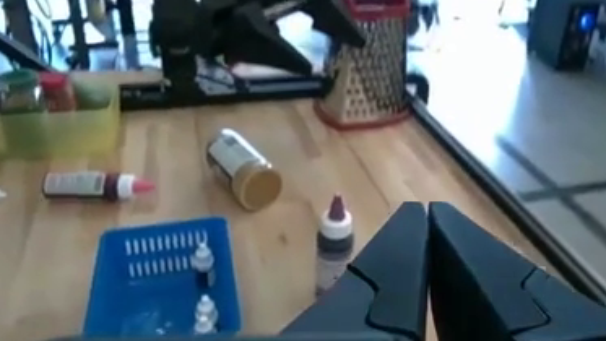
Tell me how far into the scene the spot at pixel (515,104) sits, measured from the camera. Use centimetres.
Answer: The spot at pixel (515,104) sits 297.2cm from the camera.
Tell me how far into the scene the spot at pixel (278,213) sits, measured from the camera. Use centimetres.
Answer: The spot at pixel (278,213) sits 65.3cm from the camera.
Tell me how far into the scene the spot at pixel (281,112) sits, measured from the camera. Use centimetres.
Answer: The spot at pixel (281,112) sits 89.0cm from the camera.
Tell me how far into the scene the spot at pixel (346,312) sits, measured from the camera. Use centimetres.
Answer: The spot at pixel (346,312) sits 6.4cm from the camera.
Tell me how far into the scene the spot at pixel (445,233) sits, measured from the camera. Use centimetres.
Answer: The spot at pixel (445,233) sits 8.7cm from the camera.
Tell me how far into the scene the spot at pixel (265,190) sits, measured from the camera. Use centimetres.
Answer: The spot at pixel (265,190) sits 64.7cm from the camera.
